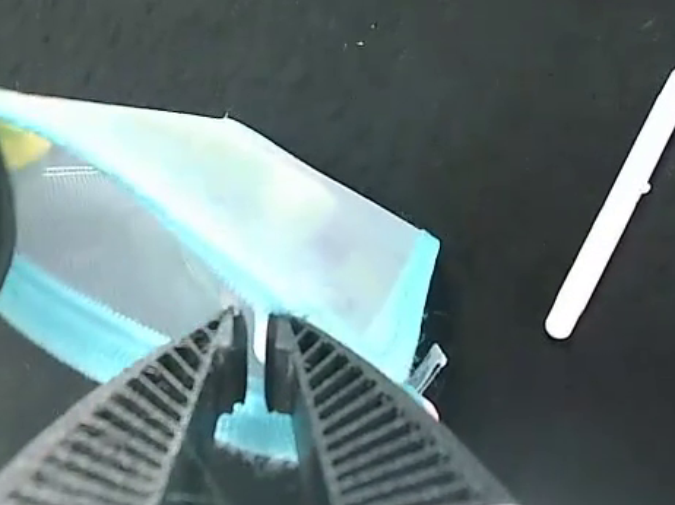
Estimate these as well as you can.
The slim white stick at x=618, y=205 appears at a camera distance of 12in.
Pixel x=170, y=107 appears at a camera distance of 13in.
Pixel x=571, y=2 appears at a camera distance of 13in.
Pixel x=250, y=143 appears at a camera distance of 12in.
